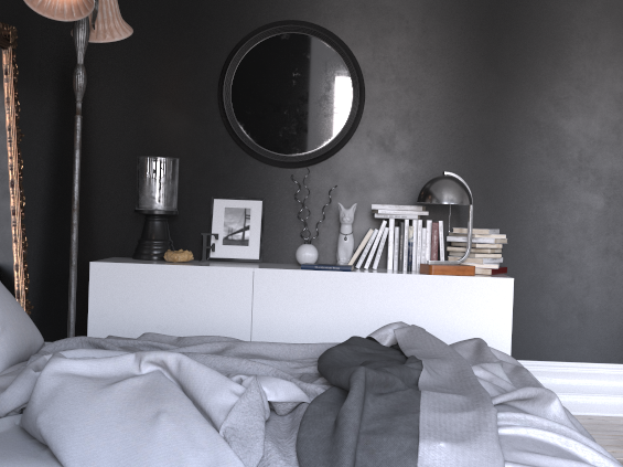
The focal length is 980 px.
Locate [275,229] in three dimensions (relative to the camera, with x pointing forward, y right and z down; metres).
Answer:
(6.18, -0.23, -0.03)

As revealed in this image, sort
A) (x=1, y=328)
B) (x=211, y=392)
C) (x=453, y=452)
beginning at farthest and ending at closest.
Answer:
(x=1, y=328), (x=211, y=392), (x=453, y=452)

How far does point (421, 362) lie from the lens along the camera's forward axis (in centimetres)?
319

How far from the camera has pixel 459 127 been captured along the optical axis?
6.12 meters

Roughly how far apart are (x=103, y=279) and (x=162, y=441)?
10.8ft

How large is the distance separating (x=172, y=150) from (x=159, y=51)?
2.06ft

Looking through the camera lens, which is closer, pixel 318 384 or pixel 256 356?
pixel 318 384

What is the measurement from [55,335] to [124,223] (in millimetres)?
827

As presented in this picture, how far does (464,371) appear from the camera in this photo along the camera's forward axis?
325 centimetres

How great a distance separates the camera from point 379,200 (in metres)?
6.15

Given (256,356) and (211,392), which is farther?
(256,356)

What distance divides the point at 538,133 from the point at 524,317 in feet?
3.83

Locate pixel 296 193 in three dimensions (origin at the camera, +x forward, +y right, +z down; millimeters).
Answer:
(5792, -90, -235)

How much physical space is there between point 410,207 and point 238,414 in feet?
11.3

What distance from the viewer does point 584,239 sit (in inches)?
241

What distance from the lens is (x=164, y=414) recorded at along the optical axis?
8.13ft

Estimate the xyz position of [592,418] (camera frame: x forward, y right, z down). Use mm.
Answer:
(5992, 1740, 1146)

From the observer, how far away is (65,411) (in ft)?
8.24

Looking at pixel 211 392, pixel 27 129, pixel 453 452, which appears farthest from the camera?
pixel 27 129

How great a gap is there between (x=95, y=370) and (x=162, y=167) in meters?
3.31

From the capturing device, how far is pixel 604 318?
20.1ft

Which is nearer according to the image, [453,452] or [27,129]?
[453,452]

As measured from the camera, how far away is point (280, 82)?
20.1 ft
